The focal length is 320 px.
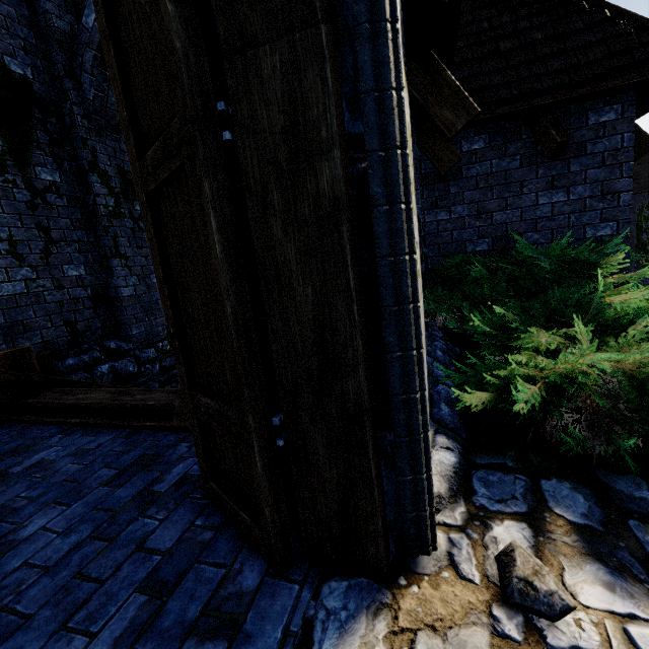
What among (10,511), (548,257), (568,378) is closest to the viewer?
(568,378)

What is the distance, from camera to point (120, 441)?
2875mm

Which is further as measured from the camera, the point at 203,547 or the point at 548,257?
the point at 548,257

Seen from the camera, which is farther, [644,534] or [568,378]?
[568,378]

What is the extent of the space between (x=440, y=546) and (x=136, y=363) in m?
6.21

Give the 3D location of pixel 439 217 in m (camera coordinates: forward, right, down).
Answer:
(5.21, 1.85, -1.72)

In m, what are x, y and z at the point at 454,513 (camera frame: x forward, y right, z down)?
(1.67, 0.67, 0.97)

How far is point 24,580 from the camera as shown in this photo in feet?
5.19

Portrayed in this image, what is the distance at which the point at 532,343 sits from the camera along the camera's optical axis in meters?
2.22

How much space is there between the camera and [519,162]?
15.5 ft

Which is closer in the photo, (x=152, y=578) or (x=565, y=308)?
(x=152, y=578)

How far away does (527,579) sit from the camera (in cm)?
121

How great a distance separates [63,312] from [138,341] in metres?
1.31

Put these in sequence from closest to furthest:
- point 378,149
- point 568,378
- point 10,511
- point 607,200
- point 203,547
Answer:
point 378,149, point 203,547, point 568,378, point 10,511, point 607,200

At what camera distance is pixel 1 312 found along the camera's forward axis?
4602 millimetres

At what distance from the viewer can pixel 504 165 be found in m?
4.80

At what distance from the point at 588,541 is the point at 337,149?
6.45ft

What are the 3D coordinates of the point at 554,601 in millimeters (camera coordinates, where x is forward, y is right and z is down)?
(1148, 813, 982)

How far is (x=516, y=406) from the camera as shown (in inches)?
66.8

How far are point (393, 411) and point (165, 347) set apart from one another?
653cm

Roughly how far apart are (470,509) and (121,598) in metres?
1.68

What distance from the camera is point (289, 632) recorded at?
1.21 m

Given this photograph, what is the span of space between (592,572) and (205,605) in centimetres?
160
